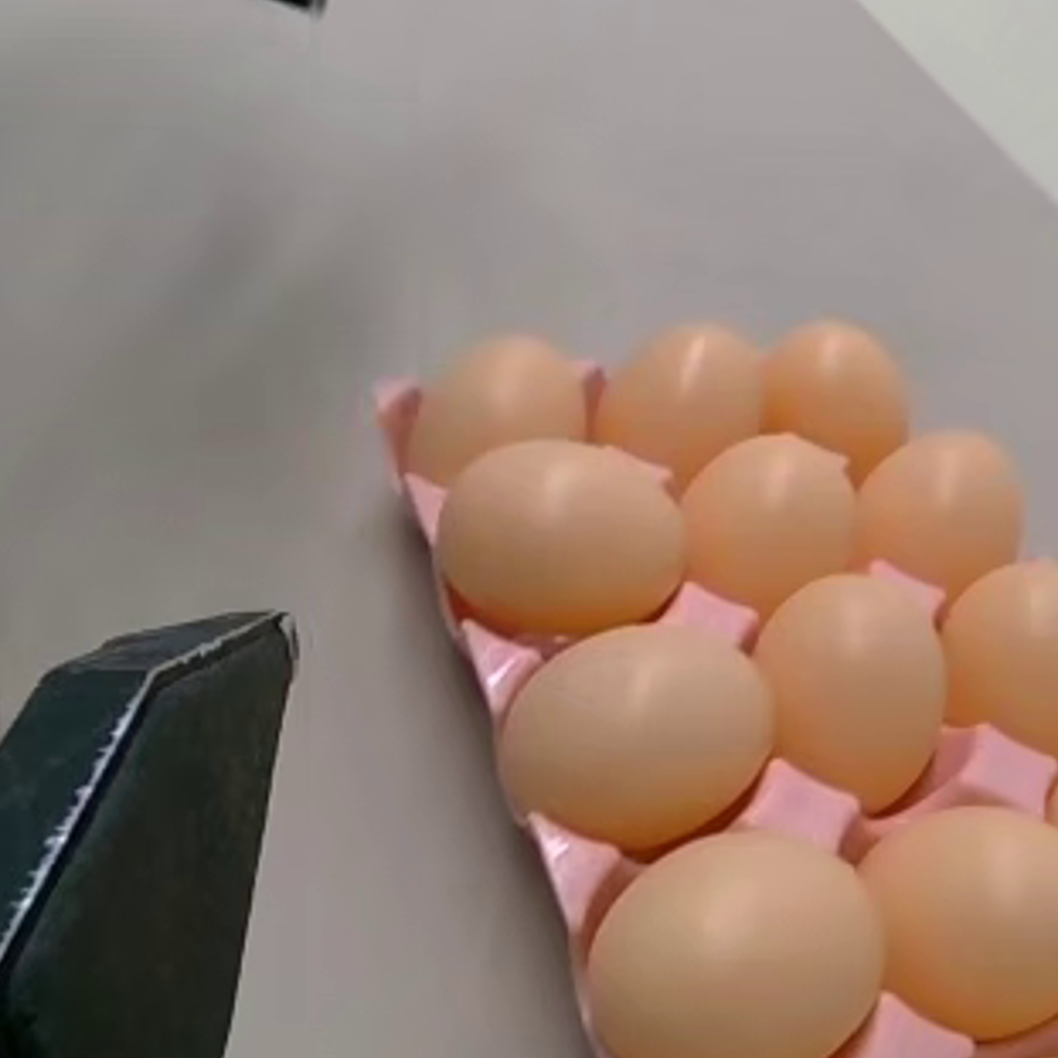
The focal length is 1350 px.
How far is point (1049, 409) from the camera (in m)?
0.406
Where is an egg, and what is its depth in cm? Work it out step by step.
Position in the image: (739, 957)
Opposite edges: (586, 966), (879, 966)
Span in pixels = 879 - 586 = 293 px
True span ≈ 4.5 cm
Distance from the camera = focal length × true span / span in pixels = 1350 × 4.5 / 293 = 20.7 cm
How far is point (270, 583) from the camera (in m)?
0.299
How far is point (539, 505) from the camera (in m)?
0.259
